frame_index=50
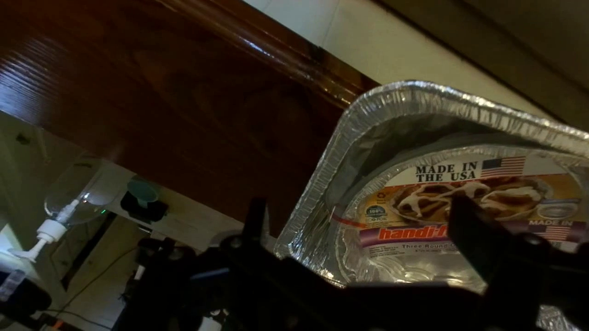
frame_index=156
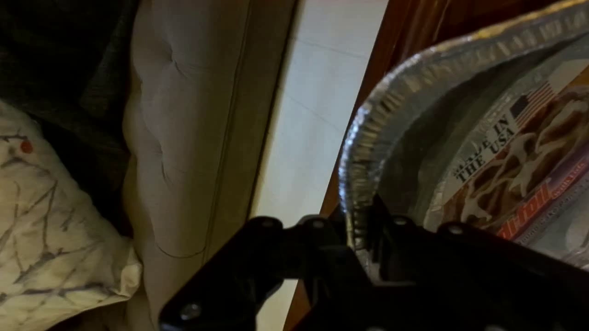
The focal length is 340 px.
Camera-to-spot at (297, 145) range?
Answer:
About 49.4 centimeters.
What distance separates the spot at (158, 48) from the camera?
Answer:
About 55.0 centimeters.
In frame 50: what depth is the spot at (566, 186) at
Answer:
About 26.1 centimeters.
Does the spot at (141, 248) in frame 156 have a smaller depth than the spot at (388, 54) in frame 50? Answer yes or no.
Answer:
No.
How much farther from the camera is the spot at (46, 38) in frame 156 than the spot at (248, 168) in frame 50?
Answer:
20.3 centimeters.
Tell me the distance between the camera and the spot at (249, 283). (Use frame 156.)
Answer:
About 9.5 centimeters.
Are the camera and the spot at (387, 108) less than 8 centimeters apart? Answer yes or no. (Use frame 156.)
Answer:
No.
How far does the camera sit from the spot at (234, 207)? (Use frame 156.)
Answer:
About 63.2 centimeters.
